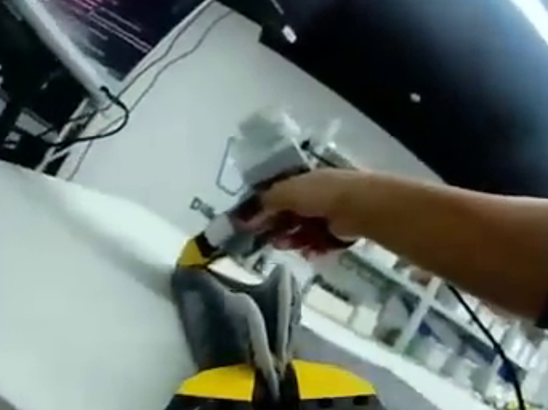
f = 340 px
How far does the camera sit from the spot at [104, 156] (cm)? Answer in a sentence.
From where the picture was taken, the spot at [104, 156] is about 263.3 cm away.
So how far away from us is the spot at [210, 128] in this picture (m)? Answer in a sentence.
Seen from the camera, the spot at [210, 128] lies at a depth of 2.922 m.
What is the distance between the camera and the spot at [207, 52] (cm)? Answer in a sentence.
The distance from the camera to the spot at [207, 52] is 290.6 cm.
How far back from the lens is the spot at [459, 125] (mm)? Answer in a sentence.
The range from the camera to the spot at [459, 125] is 2774 mm.
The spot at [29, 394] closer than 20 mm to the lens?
No.
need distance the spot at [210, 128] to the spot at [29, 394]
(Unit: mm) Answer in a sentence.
The distance separating the spot at [210, 128] and the spot at [29, 394] is roughly 2992 mm.
